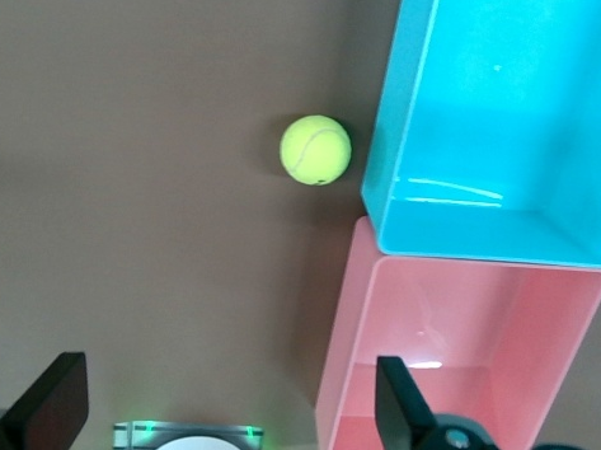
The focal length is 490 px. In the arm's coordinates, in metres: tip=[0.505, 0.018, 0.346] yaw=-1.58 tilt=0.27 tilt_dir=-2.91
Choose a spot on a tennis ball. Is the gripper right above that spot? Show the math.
Tennis ball: at (314, 146)
Where the gripper would land: (230, 120)
Gap right in the image ≈ 0.074 m
Gap up in the image ≈ -0.012 m
Image right, in the arm's axes = (cos(yaw), sin(yaw)) = (cos(-1.58), sin(-1.58)) = (-0.009, -1.000)
Image up, in the arm's axes = (-sin(yaw), cos(yaw)) = (1.000, -0.009)
Move = gap right × image right + gap up × image up = 0.074 × (-0.009, -1.000) + (-0.012) × (1.000, -0.009) = (-0.013, -0.074) m
Target = tip + move = (0.505, 0.018) + (-0.013, -0.074) = (0.492, -0.056) m
Length of the move = √((-0.013)² + (-0.074)²) = 0.075 m
Lined up (within 0.02 m)? 0.075 ≥ 0.02, so no
